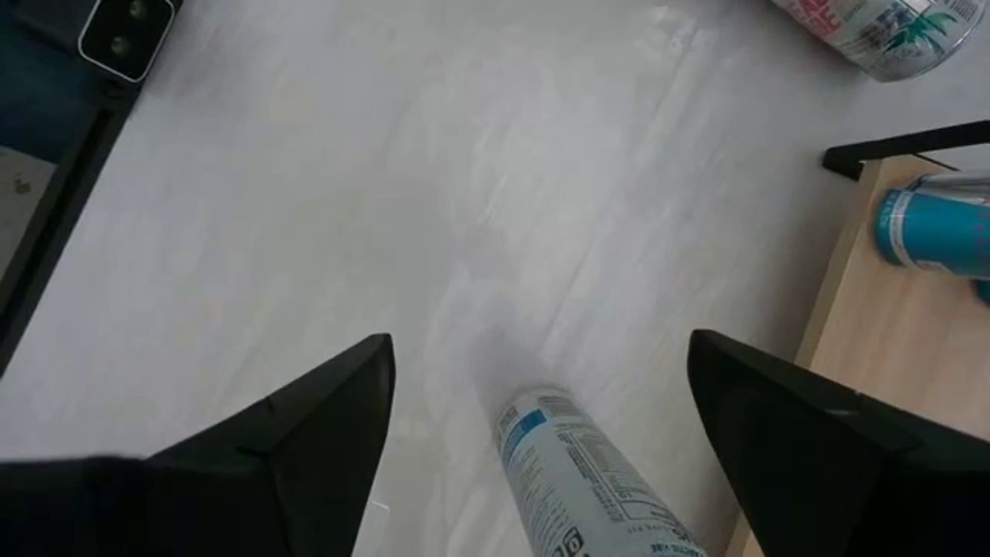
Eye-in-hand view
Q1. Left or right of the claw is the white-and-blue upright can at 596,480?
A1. It's right for the white-and-blue upright can at 596,480.

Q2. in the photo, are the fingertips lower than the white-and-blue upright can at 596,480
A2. No.

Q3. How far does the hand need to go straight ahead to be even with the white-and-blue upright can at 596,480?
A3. Close to 7cm.

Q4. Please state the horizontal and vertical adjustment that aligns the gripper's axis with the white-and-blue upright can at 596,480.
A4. Shift 3cm right and 10cm down.

